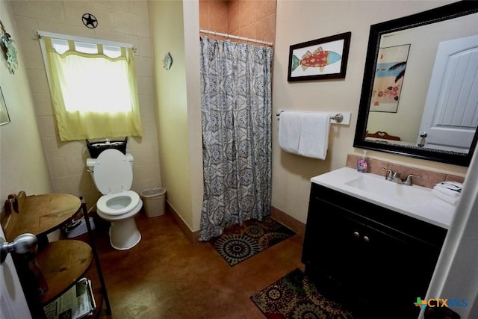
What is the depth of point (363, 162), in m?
1.638
